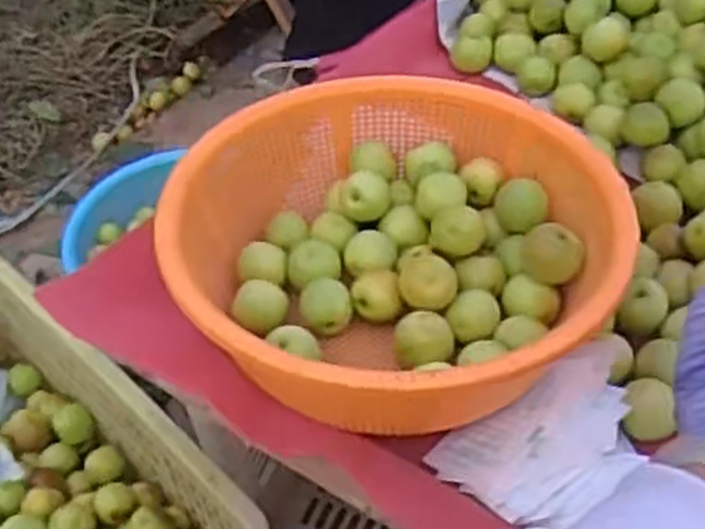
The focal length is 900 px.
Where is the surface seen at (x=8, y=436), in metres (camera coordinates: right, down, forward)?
(-0.315, 0.158, 0.821)

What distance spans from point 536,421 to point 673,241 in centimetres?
16.7

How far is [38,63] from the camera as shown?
1394mm

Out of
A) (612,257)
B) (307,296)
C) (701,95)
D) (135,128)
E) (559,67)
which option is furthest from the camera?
(135,128)

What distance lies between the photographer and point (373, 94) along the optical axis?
61.4cm

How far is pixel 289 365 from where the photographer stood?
18.70 inches

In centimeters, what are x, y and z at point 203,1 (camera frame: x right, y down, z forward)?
(-24.4, -42.9, 147.2)

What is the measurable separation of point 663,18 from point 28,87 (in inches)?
39.40

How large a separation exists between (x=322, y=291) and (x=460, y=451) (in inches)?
4.95

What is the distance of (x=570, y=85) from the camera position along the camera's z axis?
68.0 cm

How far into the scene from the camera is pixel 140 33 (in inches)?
55.29

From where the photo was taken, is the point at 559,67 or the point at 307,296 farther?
the point at 559,67

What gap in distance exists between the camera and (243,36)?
1.439 meters

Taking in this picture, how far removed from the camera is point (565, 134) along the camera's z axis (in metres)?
0.559

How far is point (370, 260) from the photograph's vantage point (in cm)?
57.1

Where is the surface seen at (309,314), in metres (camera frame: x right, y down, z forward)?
(-0.026, 0.030, 0.547)

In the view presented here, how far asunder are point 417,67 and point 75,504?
456mm

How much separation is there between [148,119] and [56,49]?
0.201 m

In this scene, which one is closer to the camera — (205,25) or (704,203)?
(704,203)

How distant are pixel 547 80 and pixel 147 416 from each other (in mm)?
400

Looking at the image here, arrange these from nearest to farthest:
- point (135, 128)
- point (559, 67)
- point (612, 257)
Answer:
point (612, 257) → point (559, 67) → point (135, 128)

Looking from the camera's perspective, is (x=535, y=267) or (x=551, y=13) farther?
(x=551, y=13)

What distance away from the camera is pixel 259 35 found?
1443mm
